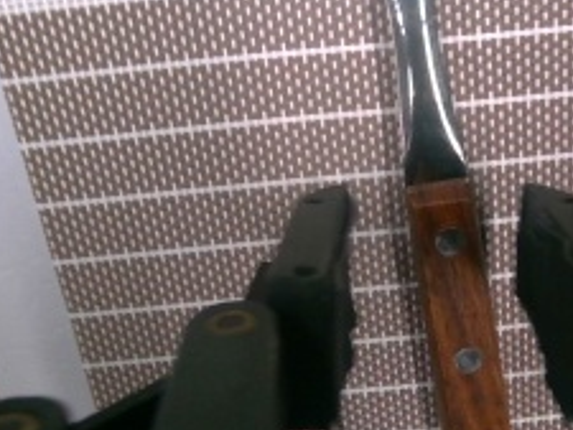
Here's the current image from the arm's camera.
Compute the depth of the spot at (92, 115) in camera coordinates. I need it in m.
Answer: 0.12 m
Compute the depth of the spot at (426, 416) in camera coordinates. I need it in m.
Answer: 0.13 m
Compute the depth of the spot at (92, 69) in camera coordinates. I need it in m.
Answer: 0.11 m
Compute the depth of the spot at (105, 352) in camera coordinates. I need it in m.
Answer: 0.14 m
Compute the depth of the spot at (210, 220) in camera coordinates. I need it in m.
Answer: 0.12 m
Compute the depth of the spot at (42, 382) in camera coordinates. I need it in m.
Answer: 0.14 m
